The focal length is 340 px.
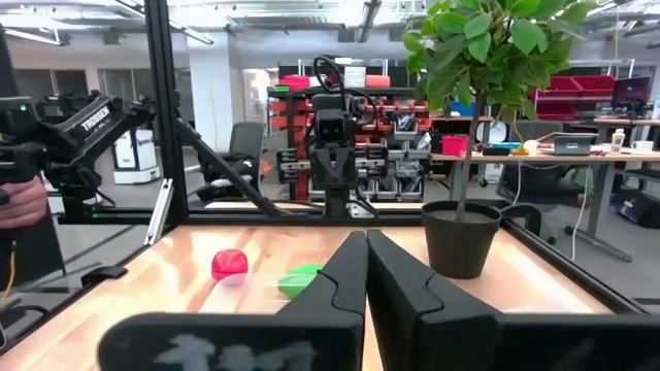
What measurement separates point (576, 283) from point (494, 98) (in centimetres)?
31.0

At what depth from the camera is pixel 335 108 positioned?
1.923 feet

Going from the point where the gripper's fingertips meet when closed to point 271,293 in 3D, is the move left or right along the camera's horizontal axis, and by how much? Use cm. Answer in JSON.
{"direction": "left", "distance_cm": 9.6}

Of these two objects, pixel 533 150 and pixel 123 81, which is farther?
pixel 123 81

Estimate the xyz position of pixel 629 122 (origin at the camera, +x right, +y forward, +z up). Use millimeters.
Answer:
(2632, 2911, 569)

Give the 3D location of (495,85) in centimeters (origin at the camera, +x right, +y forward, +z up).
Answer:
(19.3, 39.0, 12.0)

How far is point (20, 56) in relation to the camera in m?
4.469

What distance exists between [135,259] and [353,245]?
614mm

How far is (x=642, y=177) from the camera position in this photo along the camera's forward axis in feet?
9.765

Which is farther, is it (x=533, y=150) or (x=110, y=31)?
(x=110, y=31)

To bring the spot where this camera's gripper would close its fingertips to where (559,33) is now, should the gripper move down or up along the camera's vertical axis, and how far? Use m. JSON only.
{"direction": "up", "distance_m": 0.180}

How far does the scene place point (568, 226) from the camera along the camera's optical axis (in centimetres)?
294.4

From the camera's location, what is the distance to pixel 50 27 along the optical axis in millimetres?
4425

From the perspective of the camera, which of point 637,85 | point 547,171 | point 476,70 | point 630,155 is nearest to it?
point 476,70

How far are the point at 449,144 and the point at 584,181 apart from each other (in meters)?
1.335

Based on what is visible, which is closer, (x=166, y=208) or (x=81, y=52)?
(x=166, y=208)

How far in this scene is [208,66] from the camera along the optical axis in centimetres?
489.4

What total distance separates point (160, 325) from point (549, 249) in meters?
0.679

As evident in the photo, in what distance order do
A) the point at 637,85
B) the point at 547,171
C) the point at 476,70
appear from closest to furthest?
the point at 476,70, the point at 547,171, the point at 637,85

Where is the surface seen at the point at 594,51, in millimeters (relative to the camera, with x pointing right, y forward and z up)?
(3566, 4469, 1840)

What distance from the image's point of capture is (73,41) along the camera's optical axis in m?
4.544

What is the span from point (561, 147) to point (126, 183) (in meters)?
4.672

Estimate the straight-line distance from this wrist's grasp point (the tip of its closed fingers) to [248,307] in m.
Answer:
0.381

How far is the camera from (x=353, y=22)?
15.333 feet

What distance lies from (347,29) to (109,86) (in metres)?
3.443

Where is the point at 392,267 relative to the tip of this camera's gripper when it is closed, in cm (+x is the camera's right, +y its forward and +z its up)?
(0.3, -3.3, 0.0)

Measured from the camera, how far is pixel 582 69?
170.32 inches
